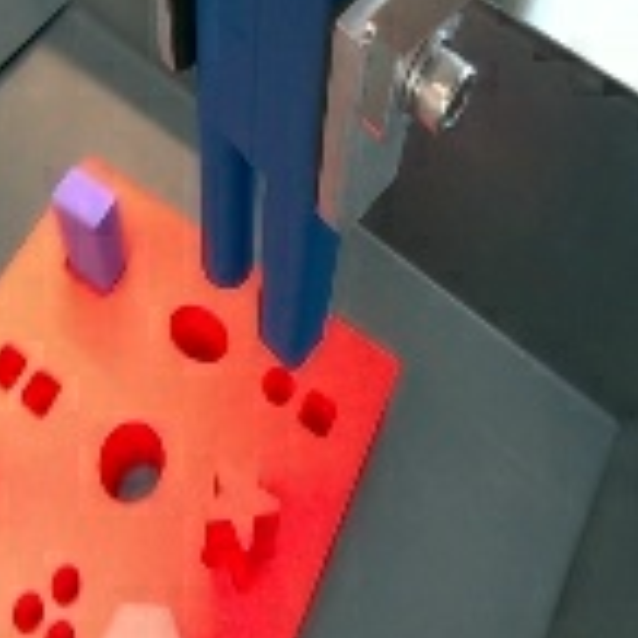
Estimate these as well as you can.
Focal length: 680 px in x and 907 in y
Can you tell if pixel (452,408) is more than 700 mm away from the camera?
nope
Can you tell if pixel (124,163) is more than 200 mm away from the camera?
yep
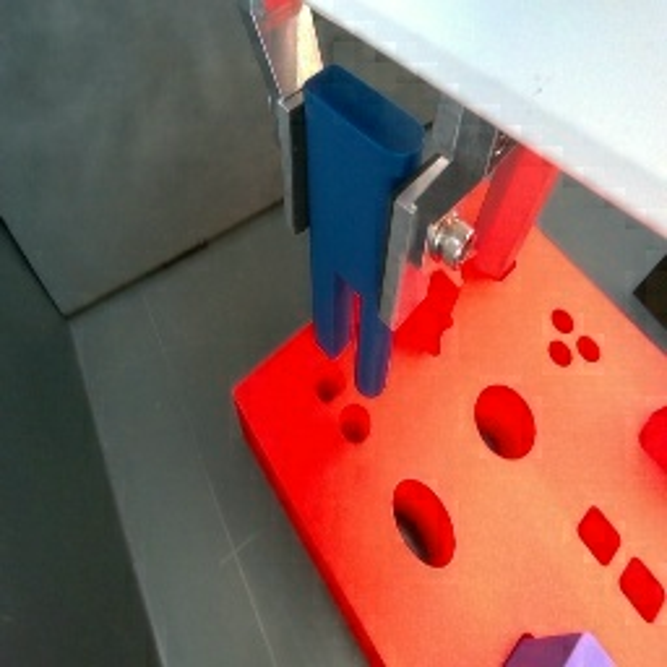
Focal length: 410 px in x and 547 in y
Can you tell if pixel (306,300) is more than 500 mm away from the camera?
nope
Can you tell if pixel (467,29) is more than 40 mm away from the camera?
yep
